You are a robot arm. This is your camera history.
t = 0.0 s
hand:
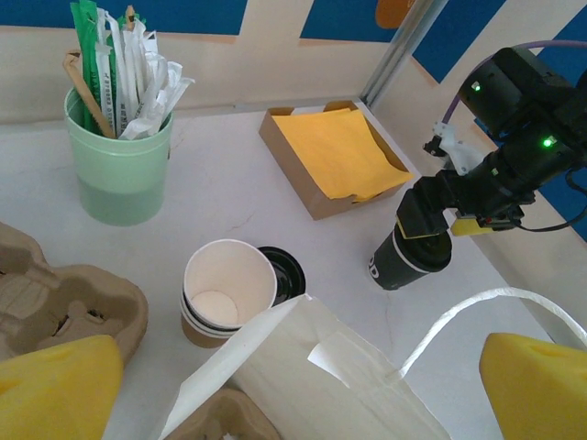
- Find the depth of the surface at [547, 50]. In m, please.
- The depth is 0.605m.
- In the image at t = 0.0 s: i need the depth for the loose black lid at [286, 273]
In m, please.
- Around 0.479m.
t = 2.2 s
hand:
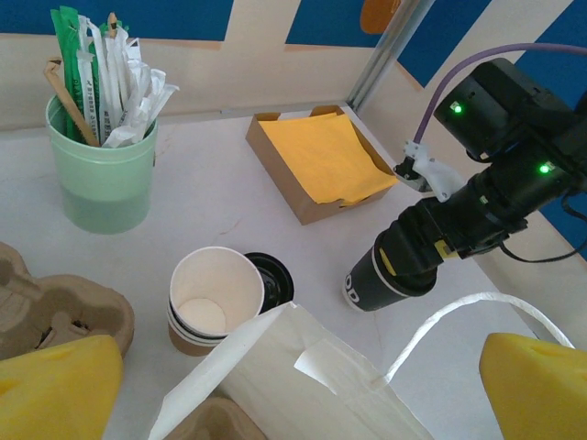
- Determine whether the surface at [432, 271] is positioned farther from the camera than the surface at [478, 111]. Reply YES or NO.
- YES
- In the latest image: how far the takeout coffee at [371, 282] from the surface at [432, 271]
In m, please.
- Around 0.073m.
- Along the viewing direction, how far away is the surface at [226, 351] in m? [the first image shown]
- Roughly 0.182m from the viewpoint.
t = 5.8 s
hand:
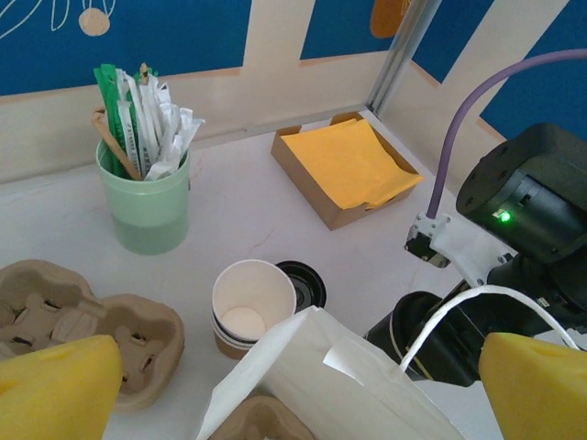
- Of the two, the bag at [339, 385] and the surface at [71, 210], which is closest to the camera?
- I'd say the bag at [339, 385].
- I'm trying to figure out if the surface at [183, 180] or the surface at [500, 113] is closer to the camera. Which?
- It looks like the surface at [183, 180] is nearer.
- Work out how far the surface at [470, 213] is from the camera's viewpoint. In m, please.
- It's about 0.225m away.
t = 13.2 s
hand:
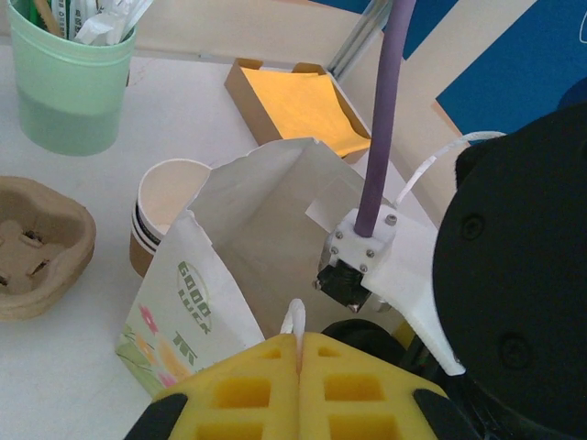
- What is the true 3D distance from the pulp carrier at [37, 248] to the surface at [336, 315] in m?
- Estimated: 0.274m.
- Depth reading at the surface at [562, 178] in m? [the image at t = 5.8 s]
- Its depth is about 0.192m.
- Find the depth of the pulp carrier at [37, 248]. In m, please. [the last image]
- It's about 0.324m away.
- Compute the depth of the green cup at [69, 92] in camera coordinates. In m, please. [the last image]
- Maybe 0.354m.
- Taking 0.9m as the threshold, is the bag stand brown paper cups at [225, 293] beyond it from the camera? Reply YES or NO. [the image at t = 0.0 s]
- NO
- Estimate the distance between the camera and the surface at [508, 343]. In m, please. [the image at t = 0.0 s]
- It's about 0.083m away.
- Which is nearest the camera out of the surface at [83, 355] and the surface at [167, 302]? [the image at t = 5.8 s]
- the surface at [83, 355]
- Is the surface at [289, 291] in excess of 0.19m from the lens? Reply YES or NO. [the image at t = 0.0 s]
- YES
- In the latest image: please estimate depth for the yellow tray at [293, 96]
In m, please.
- Depth: 0.649m.
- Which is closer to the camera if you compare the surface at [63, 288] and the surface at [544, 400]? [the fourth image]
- The surface at [544, 400], I think.
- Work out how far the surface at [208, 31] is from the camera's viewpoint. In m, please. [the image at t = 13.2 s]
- About 0.644m from the camera.
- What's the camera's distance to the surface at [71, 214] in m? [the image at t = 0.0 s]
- 0.455m.
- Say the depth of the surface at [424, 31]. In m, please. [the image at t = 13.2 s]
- 0.743m or so.
